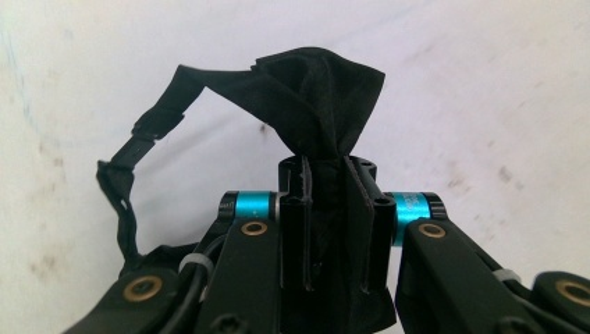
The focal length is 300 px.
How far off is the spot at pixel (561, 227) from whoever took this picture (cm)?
16.7 centimetres
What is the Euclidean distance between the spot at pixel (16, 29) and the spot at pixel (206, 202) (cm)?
18.6 centimetres
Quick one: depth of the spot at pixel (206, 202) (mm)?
161 millimetres
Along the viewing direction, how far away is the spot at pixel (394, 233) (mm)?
79 millimetres
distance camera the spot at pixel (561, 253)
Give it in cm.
16.1 centimetres
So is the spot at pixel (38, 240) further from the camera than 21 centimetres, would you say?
No
